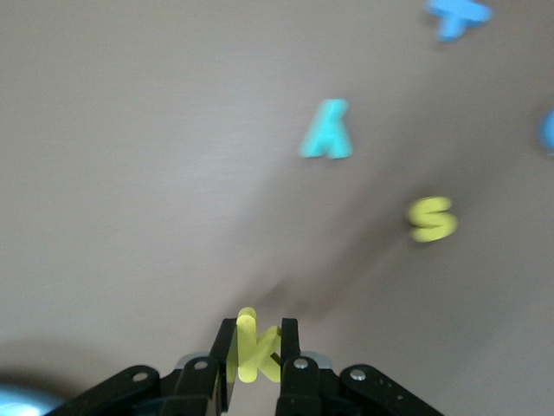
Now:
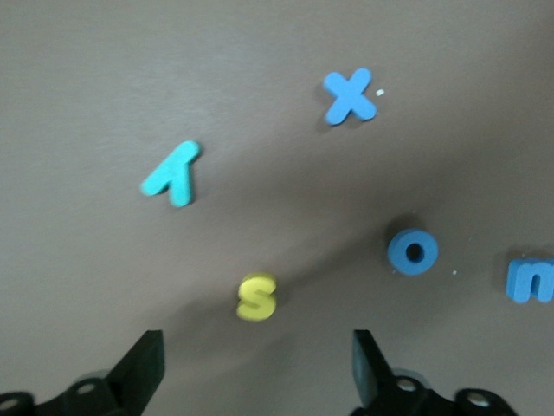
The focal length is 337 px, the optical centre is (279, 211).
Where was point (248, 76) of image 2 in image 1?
[360, 28]
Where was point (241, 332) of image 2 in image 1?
[423, 259]
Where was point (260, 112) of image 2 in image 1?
[380, 53]
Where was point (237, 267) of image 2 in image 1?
[402, 198]
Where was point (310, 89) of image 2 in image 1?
[417, 17]
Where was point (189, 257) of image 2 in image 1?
[356, 204]
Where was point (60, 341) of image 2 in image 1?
[265, 315]
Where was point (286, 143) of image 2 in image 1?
[411, 72]
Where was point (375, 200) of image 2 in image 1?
[511, 93]
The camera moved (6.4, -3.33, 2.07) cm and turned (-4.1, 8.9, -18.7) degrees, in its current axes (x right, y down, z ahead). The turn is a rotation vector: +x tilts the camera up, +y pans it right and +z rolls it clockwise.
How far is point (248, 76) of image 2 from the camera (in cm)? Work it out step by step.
Match in image 1: (360, 28)
Lens distortion: small
Without the rotation = (360, 28) rotated by (4.1, -8.9, 18.7) degrees = (367, 32)
Disparity in x = 367 - 248 = 119 px
Pixels from centre = 367 - 279 = 88 px
Depth = (focal length * move right - pixels from centre * move ahead) / disparity = (337 * 6.4 - 88 * 2.07) / 119 = (2156.8 - 182.16) / 119 = 1974.64 / 119 = 16.6 cm
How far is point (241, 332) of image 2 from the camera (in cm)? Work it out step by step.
Match in image 1: (423, 259)
Lens distortion: small
Without the rotation = (423, 259) rotated by (4.1, -8.9, 18.7) degrees = (347, 266)
Disparity in x = 347 - 241 = 106 px
Pixels from centre = 347 - 279 = 68 px
Depth = (focal length * move right - pixels from centre * move ahead) / disparity = (337 * 6.4 - 68 * 2.07) / 106 = (2156.8 - 140.76) / 106 = 2016.04 / 106 = 19.0 cm
